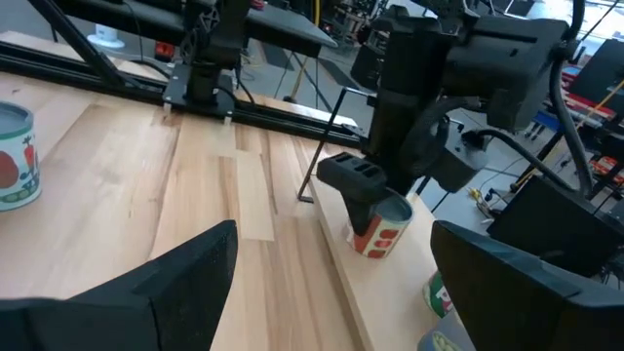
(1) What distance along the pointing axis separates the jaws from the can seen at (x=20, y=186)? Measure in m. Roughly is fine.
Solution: about 0.19 m
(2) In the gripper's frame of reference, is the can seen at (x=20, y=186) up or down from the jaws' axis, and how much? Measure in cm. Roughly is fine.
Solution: down by 6 cm
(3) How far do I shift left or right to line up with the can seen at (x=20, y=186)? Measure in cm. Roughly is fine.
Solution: left by 29 cm
